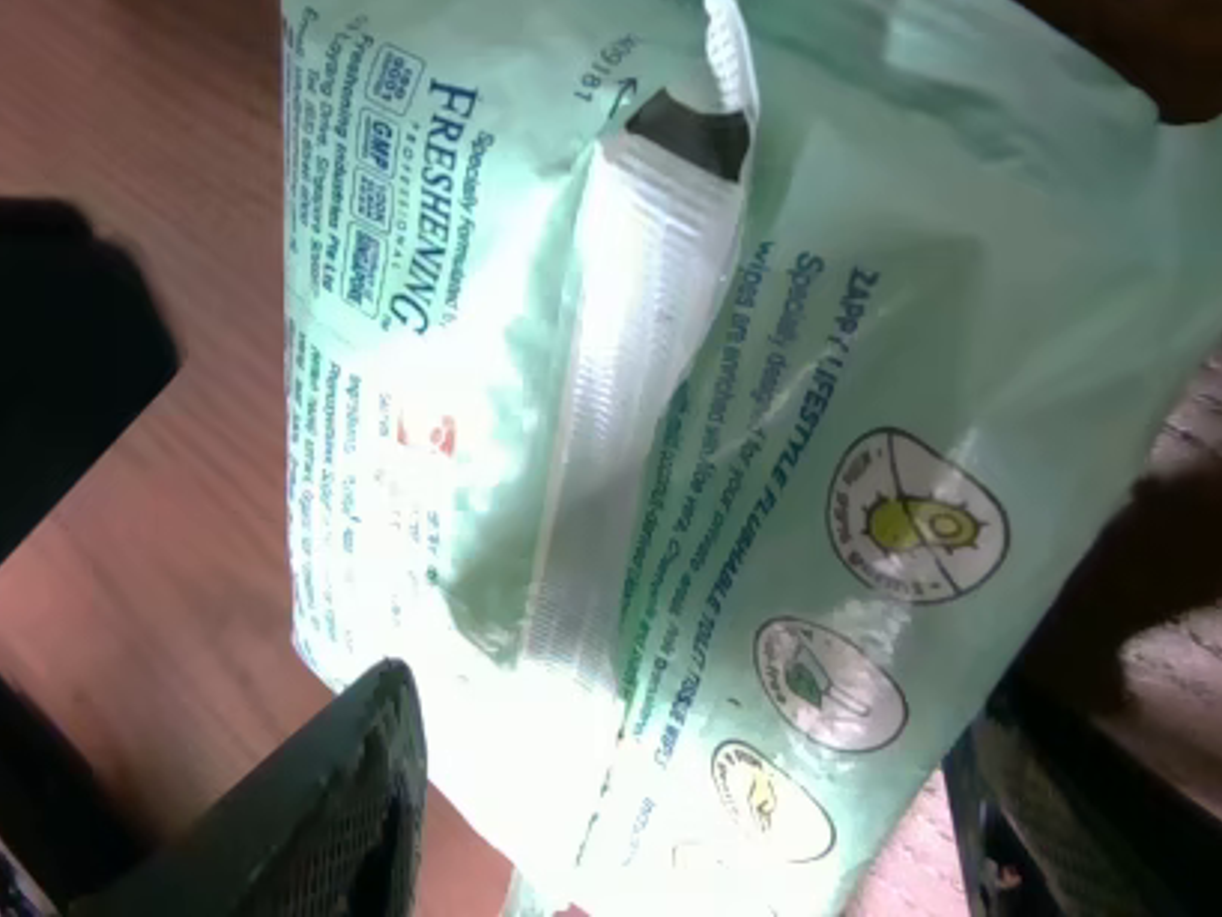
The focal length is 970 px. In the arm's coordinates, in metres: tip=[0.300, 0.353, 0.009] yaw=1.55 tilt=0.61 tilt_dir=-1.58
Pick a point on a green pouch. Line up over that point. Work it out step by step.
Green pouch: at (775, 270)
Spot straight below the gripper: (655, 730)
Offset right in the picture ≈ 0.014 m
Offset up in the picture ≈ 0.051 m
Picture right, in the arm's axes = (cos(yaw), sin(yaw)) = (cos(1.55), sin(1.55)) = (0.021, 1.000)
Picture up, in the arm's axes = (-sin(yaw), cos(yaw)) = (-1.000, 0.021)
Move = offset right × picture right + offset up × picture up = 0.014 × (0.021, 1.000) + 0.051 × (-1.000, 0.021) = (-0.051, 0.015) m
Target = tip + move = (0.300, 0.353) + (-0.051, 0.015) = (0.249, 0.368) m
Distance to move = √((-0.051)² + 0.015²) = 0.053 m
Already lined up (within 0.02 m)? 0.053 ≥ 0.02, so no
